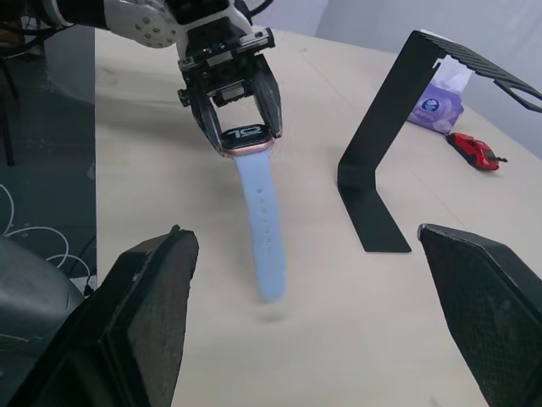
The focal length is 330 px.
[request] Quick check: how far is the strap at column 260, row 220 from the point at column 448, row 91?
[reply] 54.6 cm.
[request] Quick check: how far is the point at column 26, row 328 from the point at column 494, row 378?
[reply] 45.6 cm.
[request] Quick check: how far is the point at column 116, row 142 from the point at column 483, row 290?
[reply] 33.0 cm.
